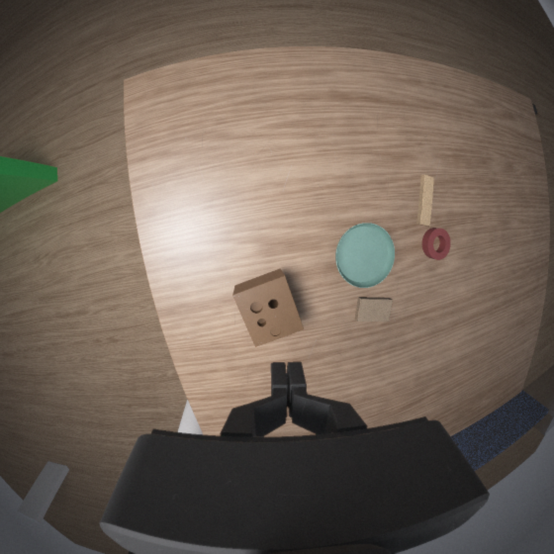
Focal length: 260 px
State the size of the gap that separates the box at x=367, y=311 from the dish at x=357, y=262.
2.1 centimeters.
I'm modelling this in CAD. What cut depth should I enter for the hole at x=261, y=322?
1.3 centimeters.
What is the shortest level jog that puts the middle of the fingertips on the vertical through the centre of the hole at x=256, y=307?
3.4 centimeters.
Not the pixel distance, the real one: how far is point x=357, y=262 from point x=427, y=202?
17.6 centimeters.
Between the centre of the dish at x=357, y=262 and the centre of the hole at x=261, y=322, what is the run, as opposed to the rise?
19.4 centimeters.
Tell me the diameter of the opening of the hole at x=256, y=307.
1.8 centimeters.
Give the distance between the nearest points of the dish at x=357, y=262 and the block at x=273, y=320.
8.4 centimeters.
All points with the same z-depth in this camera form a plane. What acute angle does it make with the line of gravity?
76°.
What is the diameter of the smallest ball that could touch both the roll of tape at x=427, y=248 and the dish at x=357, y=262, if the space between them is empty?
7.4 centimeters.
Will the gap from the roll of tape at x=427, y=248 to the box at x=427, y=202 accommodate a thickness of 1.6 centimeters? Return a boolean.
False
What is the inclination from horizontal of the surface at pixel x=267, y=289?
1°.
